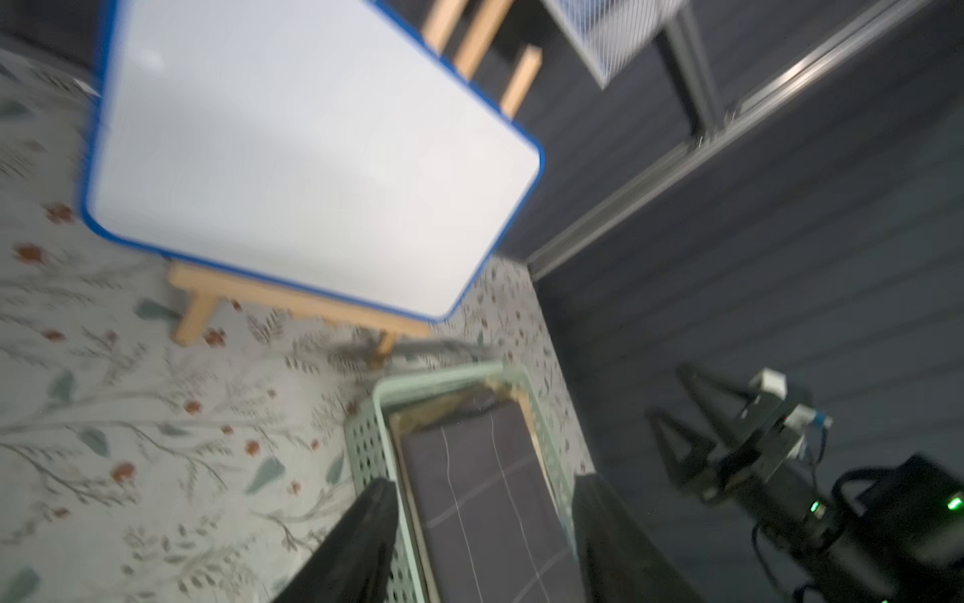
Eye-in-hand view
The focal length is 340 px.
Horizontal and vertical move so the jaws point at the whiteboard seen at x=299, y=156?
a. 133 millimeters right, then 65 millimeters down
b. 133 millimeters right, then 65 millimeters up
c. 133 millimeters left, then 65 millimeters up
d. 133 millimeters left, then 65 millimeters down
c
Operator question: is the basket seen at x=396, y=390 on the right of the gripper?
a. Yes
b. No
b
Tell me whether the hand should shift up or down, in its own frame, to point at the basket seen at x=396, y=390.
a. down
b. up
a
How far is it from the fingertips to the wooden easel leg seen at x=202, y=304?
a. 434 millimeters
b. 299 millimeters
b
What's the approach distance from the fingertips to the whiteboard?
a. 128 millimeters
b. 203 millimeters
b
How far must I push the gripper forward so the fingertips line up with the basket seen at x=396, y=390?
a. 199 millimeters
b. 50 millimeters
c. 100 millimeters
a
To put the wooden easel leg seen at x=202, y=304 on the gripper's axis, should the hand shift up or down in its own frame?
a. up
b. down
b
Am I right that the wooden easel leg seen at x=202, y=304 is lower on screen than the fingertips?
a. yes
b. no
b
